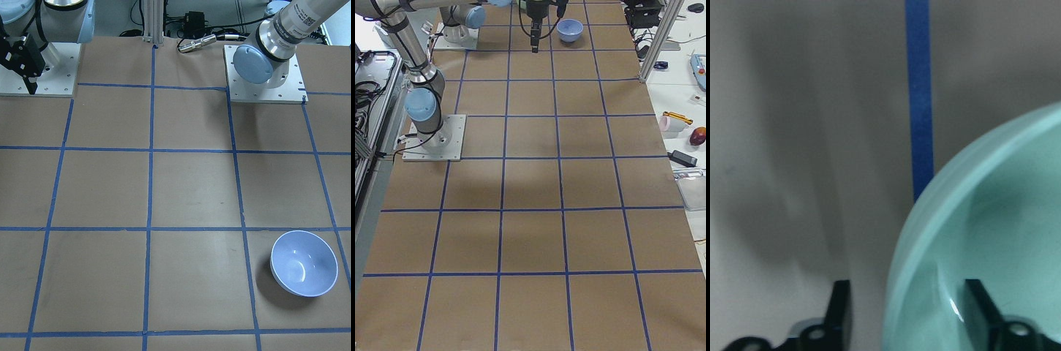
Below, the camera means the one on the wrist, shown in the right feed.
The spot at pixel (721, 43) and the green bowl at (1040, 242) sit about seventeen centimetres from each other.
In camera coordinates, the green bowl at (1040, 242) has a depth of seventeen centimetres.
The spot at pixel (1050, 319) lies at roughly seventeen centimetres from the camera.
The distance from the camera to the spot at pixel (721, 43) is thirteen centimetres.
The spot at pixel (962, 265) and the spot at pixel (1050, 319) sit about six centimetres from each other.
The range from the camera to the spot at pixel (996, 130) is sixteen centimetres.
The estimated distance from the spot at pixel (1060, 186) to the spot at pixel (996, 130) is four centimetres.
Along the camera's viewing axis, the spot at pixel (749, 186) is fifteen centimetres out.
